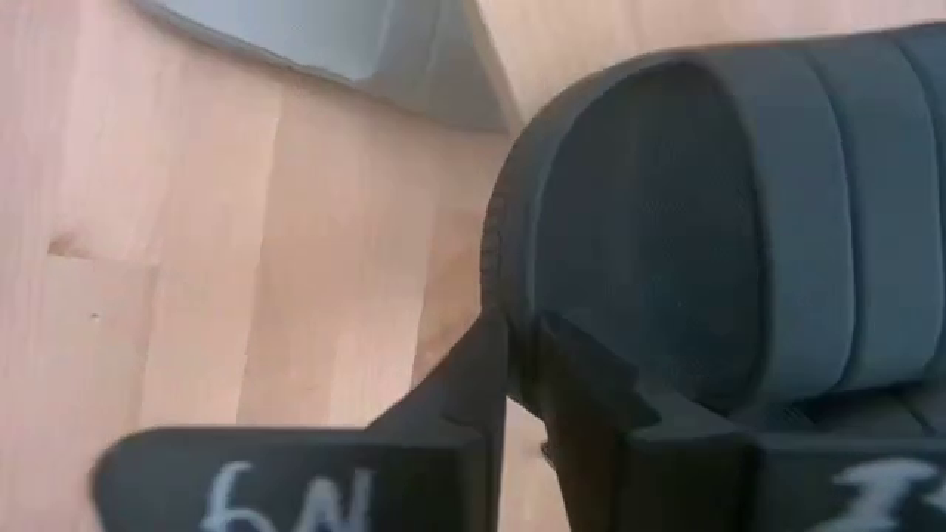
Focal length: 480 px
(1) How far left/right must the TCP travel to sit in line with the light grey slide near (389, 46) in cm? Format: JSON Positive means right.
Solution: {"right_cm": -4.8}
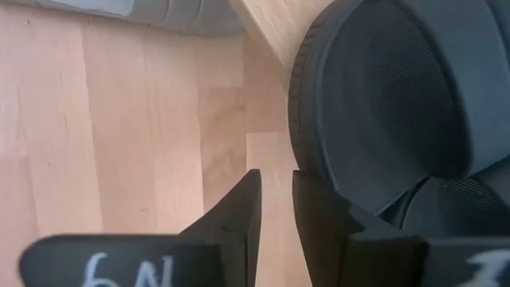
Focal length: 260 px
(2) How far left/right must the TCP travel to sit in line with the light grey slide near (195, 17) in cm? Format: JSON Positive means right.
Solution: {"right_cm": -5.7}
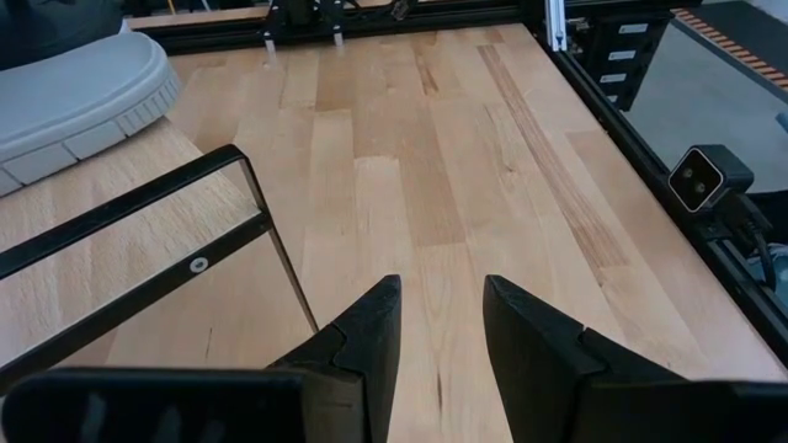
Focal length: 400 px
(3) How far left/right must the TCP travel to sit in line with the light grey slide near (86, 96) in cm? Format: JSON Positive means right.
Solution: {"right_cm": -17.3}
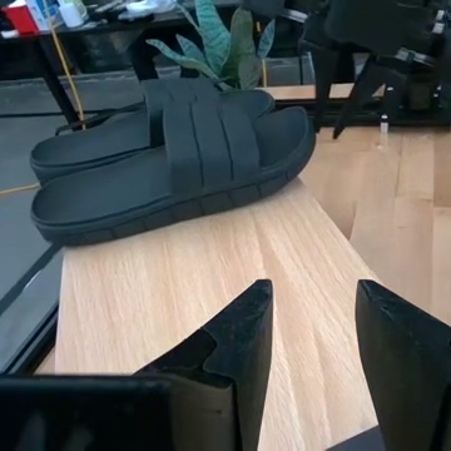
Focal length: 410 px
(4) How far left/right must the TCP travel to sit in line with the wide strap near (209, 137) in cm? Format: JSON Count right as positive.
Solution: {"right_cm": -6.5}
